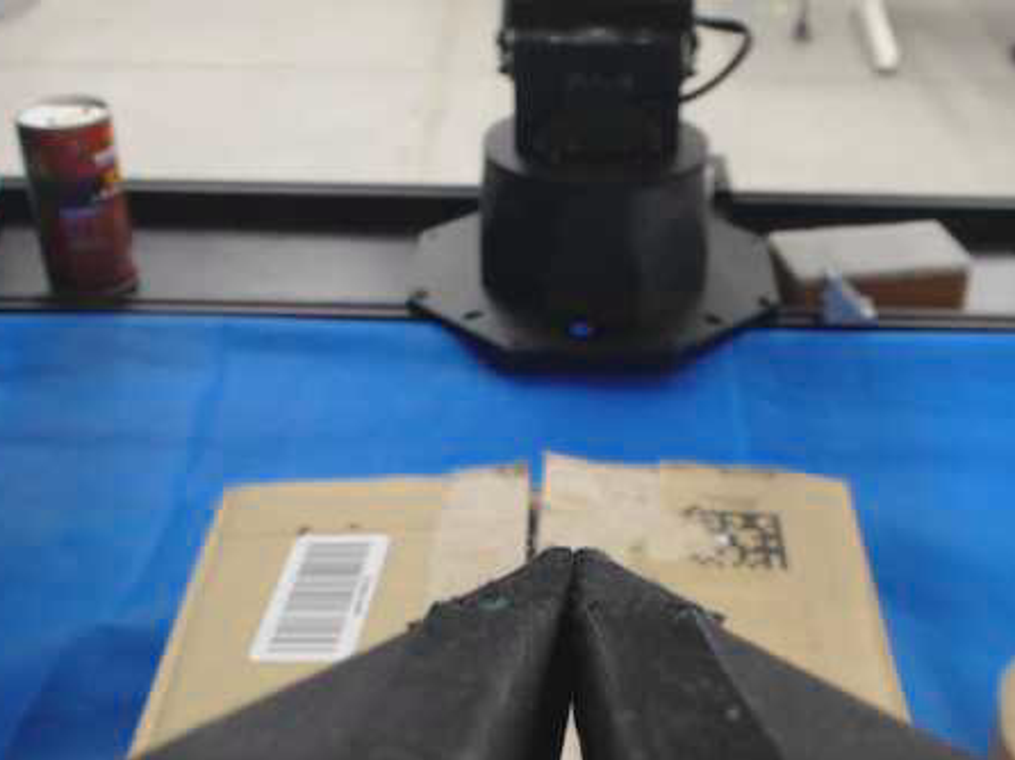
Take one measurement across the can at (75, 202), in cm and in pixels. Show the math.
Physical size ≈ 5.2 cm
Edge pixels: (32, 210), (124, 193)
Size in the image = √((124 - 32)² + (210 - 193)²) = 94 px
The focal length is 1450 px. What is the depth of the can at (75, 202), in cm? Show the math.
Depth = focal length · physical size / size in the image = 1450 · 5.2 / 94 = 80.2 cm
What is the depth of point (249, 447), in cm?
68.0
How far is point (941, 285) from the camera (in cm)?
85.8
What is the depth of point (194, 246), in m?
0.899
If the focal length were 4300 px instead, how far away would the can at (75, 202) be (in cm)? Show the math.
Depth = focal length · physical size / size in the image = 4300 · 5.2 / 94 = 237.9 cm
